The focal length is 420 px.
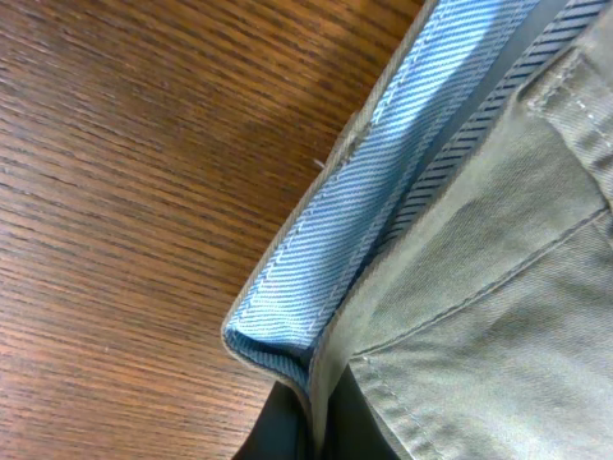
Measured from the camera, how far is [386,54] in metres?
0.073

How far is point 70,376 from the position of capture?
95 millimetres

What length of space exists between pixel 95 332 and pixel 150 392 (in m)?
0.020

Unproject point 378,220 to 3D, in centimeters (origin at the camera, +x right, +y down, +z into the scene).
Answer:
(1.4, -0.2, 8.3)

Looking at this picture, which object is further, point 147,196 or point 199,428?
point 199,428

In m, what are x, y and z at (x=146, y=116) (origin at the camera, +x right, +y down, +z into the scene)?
(-0.028, -0.020, 0.074)

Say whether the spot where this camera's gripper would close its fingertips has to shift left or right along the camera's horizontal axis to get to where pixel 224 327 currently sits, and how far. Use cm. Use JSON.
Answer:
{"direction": "left", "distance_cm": 2.1}

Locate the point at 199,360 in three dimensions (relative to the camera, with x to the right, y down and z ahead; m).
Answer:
(-0.025, 0.030, 0.097)

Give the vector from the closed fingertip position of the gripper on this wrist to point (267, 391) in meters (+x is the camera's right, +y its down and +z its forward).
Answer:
(-0.012, 0.006, 0.007)

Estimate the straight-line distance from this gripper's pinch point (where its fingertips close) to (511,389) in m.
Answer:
0.050

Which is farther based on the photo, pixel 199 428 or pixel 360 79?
pixel 199 428

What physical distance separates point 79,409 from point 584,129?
0.127 metres

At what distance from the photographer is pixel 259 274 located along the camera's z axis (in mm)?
84

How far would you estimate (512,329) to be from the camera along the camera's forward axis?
95 mm

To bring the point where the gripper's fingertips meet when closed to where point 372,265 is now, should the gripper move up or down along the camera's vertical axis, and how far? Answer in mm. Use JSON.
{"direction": "up", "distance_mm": 26}

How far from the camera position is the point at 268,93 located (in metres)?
0.074

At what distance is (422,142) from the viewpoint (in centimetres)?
7.7

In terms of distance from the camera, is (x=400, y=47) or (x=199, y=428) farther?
(x=199, y=428)

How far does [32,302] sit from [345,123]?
0.239ft

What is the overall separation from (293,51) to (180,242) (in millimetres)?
42

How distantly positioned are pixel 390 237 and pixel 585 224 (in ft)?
0.144

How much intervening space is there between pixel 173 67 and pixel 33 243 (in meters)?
0.044

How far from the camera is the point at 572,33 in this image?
0.073 metres

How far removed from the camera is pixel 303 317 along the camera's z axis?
0.288 ft

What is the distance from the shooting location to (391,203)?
82 millimetres
